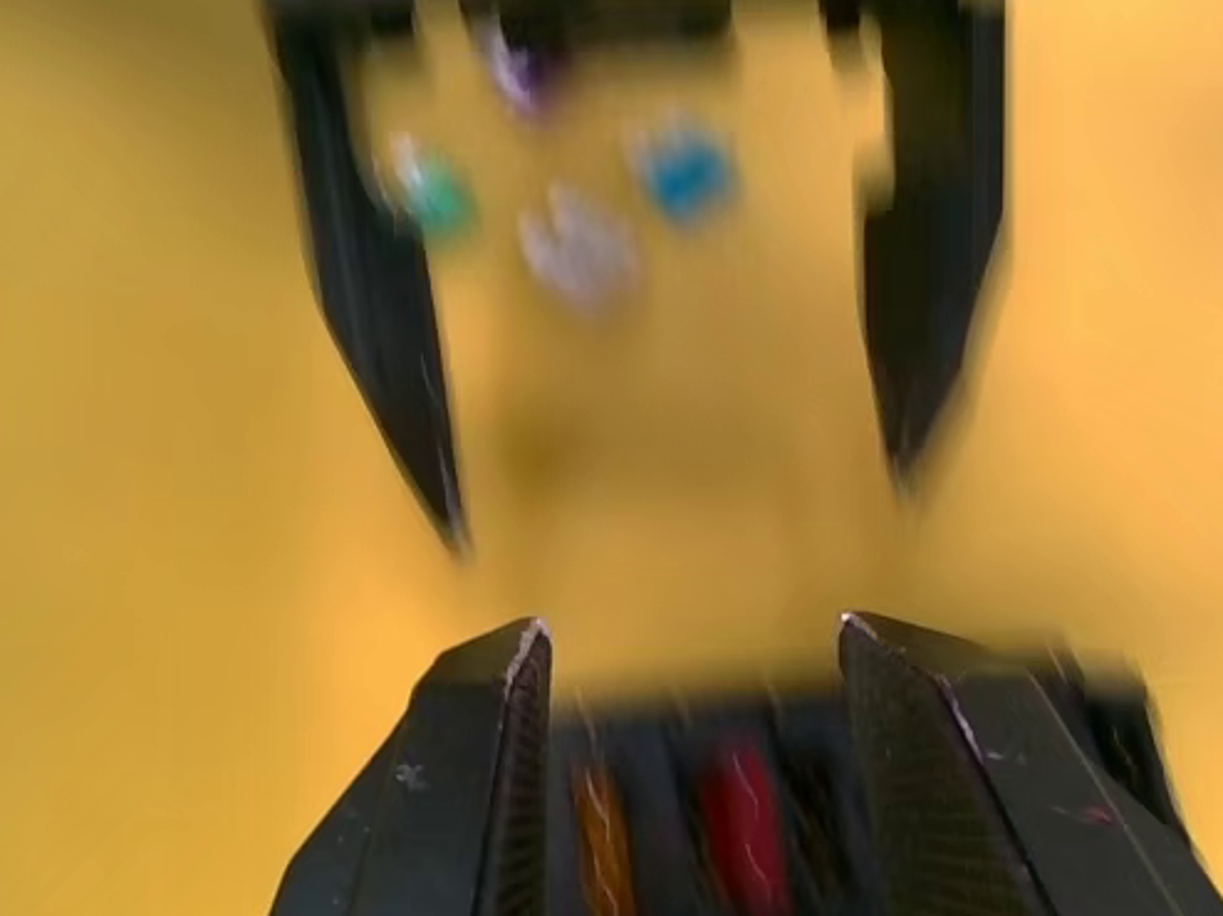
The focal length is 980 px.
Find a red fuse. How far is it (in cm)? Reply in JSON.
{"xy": [738, 788], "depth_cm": 14.7}
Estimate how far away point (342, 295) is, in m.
0.136
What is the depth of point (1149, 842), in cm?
6.2
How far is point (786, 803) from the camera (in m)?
0.146
